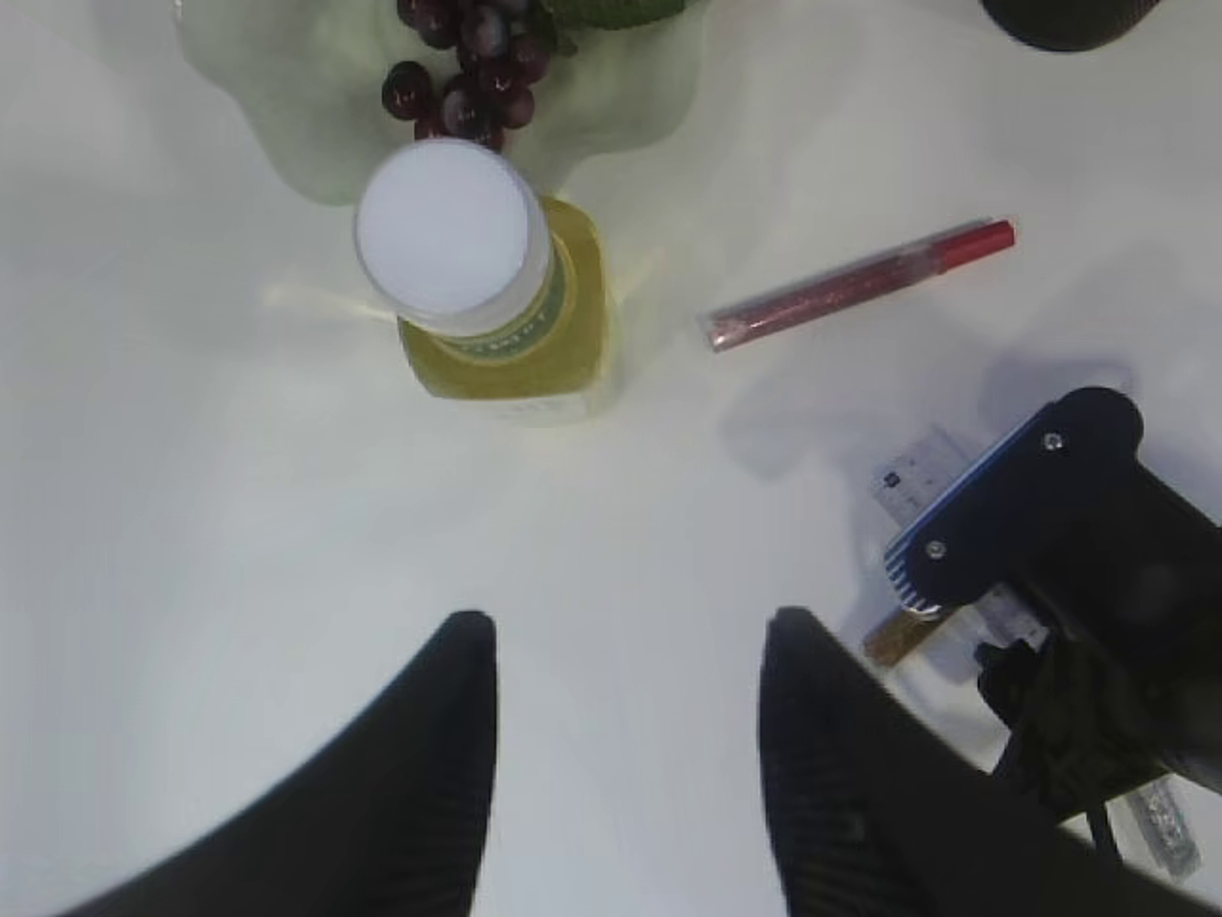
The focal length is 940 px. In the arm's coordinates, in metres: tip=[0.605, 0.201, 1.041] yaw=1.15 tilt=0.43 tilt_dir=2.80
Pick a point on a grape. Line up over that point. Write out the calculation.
Grape: pixel (409, 86)
Where the gripper would land: (642, 543)
Gap right in the image ≈ -0.095 m
Gap up in the image ≈ 0.183 m
Image right, in the arm's axes = (cos(yaw), sin(yaw)) = (cos(1.15), sin(1.15)) = (0.408, 0.913)
Image up, in the arm's axes = (-sin(yaw), cos(yaw)) = (-0.913, 0.408)
Move = gap right * image right + gap up * image up = -0.095 * (0.408, 0.913) + 0.183 * (-0.913, 0.408) = (-0.206, -0.012) m
Target = tip + move = (0.605, 0.201) + (-0.206, -0.012) = (0.399, 0.189) m
Distance to move = sqrt((-0.206)^2 + (-0.012)^2) = 0.206 m
Already lined up (within 0.02 m)? 0.206 >= 0.02, so no
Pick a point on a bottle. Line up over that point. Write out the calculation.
Bottle: pixel (485, 268)
Where the gripper would land: (642, 543)
Gap right in the image ≈ -0.032 m
Gap up in the image ≈ 0.070 m
Image right, in the arm's axes = (cos(yaw), sin(yaw)) = (cos(1.15), sin(1.15)) = (0.408, 0.913)
Image up, in the arm's axes = (-sin(yaw), cos(yaw)) = (-0.913, 0.408)
Move = gap right * image right + gap up * image up = -0.032 * (0.408, 0.913) + 0.070 * (-0.913, 0.408) = (-0.077, -0.001) m
Target = tip + move = (0.605, 0.201) + (-0.077, -0.001) = (0.528, 0.200) m
Distance to move = sqrt((-0.077)^2 + (-0.001)^2) = 0.077 m
Already lined up (within 0.02 m)? 0.077 >= 0.02, so no
